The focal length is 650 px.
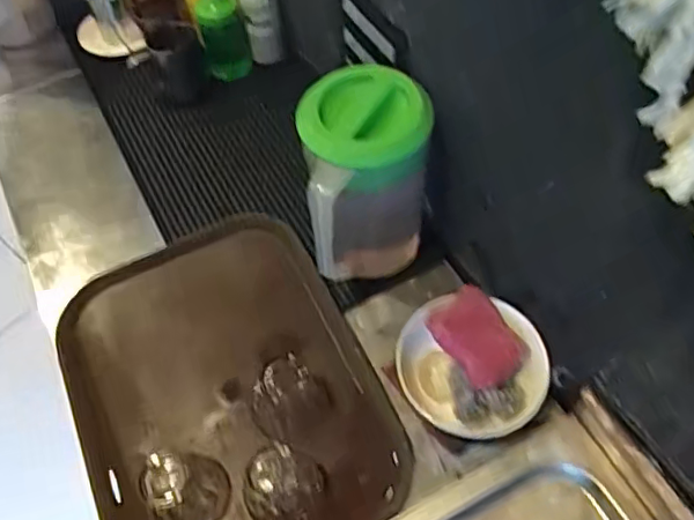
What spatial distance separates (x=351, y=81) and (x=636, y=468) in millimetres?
444

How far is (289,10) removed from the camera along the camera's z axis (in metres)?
0.95

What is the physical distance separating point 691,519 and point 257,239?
548mm

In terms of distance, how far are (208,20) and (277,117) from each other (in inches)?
6.42

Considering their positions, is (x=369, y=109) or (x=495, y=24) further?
(x=495, y=24)

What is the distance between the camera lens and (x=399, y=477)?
0.64 meters

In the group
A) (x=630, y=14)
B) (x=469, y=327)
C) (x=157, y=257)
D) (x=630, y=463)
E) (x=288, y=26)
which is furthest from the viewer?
(x=288, y=26)

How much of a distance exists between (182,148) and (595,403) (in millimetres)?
701

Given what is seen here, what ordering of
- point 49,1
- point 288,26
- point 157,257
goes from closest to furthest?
point 157,257 → point 288,26 → point 49,1

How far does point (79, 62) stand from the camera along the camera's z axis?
103.3cm

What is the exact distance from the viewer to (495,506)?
2.030 feet

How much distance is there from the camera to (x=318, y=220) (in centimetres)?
62.6

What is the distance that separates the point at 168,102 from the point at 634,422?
75.1cm

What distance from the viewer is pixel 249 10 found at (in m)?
0.94

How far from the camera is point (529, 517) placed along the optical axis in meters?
0.61

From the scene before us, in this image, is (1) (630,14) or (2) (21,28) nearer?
(1) (630,14)

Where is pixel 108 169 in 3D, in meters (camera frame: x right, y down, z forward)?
(-0.330, -0.126, 0.901)

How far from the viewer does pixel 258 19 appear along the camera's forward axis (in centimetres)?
95.7

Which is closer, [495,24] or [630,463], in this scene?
[630,463]

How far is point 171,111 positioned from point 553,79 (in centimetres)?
57.8

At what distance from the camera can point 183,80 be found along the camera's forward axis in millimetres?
931

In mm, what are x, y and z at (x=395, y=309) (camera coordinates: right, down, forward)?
(59, 60, 799)

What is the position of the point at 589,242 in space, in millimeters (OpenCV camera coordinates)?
(207, -15, 558)
